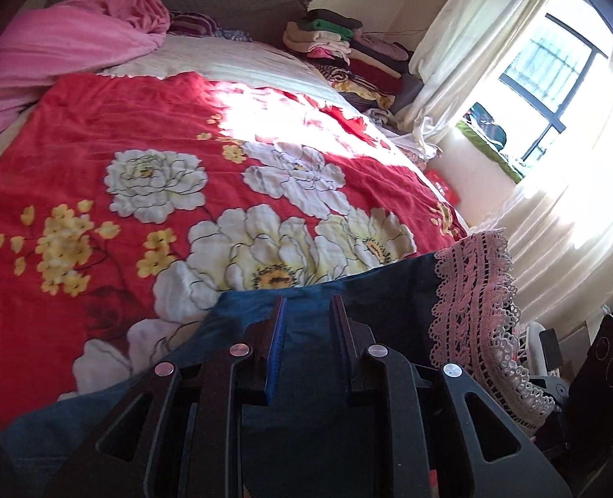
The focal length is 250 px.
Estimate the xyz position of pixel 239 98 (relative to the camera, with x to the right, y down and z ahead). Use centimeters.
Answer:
(-13.4, -29.9, 41.2)

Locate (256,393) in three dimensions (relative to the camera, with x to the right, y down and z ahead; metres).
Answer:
(-0.015, 0.045, 0.066)

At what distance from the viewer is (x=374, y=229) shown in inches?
13.00

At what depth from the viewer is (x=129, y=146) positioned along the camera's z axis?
214 millimetres

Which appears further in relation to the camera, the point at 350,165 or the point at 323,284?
the point at 350,165

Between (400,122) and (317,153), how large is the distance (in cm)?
153.6

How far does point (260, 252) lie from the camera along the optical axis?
8.57 inches

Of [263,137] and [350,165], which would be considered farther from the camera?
[350,165]

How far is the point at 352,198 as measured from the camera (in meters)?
0.351

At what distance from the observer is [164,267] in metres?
0.166

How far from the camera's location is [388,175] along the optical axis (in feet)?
1.439

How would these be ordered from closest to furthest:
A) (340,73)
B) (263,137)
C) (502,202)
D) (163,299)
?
(163,299)
(263,137)
(502,202)
(340,73)

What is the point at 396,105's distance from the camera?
159.8cm

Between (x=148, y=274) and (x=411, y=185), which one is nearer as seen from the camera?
(x=148, y=274)

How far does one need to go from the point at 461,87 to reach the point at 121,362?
1941 mm

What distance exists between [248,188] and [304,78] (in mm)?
871

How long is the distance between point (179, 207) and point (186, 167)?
0.058 m

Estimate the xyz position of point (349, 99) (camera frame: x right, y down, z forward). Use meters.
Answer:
(0.296, -1.030, 1.464)

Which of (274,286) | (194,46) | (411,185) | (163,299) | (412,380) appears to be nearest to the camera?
(412,380)

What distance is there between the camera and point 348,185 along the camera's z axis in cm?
36.6

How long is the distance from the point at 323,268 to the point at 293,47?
181.6 centimetres

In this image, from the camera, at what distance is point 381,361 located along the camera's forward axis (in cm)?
7.1

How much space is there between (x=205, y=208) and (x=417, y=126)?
1600 millimetres
